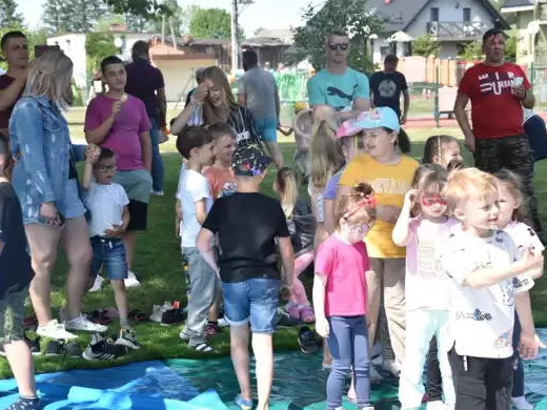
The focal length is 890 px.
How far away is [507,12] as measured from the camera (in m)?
62.2

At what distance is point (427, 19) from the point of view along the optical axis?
72.5 m

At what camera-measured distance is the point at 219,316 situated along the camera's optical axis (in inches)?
274

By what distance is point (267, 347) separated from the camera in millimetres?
4912

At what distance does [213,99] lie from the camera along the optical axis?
733 centimetres

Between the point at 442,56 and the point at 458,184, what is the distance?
228 ft

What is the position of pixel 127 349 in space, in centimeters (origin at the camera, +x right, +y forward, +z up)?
(-102, 622, -101)

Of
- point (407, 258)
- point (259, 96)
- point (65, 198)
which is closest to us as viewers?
point (407, 258)

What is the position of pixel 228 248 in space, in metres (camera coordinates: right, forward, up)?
(-0.25, 4.92, -0.24)

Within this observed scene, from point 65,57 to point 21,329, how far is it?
2.11m

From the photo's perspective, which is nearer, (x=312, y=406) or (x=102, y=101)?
(x=312, y=406)

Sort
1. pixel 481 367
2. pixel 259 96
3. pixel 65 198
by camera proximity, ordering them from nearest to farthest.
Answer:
pixel 481 367
pixel 65 198
pixel 259 96

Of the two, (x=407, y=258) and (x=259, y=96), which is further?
(x=259, y=96)

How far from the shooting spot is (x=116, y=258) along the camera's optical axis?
21.7 feet

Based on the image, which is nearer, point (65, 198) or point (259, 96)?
point (65, 198)

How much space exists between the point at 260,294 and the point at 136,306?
2.83m

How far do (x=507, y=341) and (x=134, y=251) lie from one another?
18.2 ft

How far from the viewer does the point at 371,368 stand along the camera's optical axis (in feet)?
18.6

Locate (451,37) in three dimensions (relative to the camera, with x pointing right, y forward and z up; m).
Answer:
(14.21, 70.52, 13.38)

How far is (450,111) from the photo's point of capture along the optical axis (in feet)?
94.5

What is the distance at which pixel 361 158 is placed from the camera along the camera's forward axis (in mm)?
5268

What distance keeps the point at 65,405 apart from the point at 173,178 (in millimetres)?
10304

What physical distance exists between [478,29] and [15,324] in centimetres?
6980
